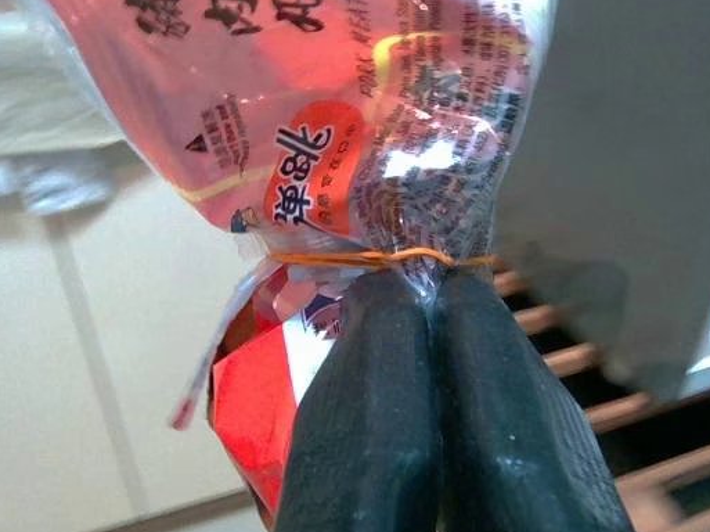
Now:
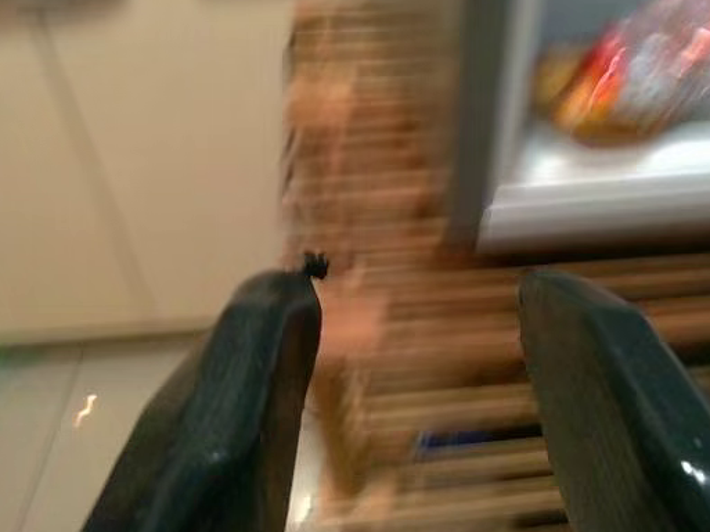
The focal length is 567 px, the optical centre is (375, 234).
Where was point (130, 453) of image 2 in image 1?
on the gripper
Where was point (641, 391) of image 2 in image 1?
on the gripper
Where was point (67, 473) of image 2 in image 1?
out of view
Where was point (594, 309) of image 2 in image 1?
on the gripper
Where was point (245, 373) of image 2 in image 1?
on the gripper
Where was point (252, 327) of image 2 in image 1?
on the gripper
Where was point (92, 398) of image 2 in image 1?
out of view
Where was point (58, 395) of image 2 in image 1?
out of view
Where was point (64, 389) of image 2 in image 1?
out of view
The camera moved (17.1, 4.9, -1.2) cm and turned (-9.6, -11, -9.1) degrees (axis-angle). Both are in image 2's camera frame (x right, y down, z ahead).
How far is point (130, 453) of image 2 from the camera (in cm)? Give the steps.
Match in image 1: it moves with the camera, so can't triangulate
Depth ~ 5.9 cm
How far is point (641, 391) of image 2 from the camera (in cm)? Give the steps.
Match in image 1: it moves with the camera, so can't triangulate
Depth ~ 6.2 cm
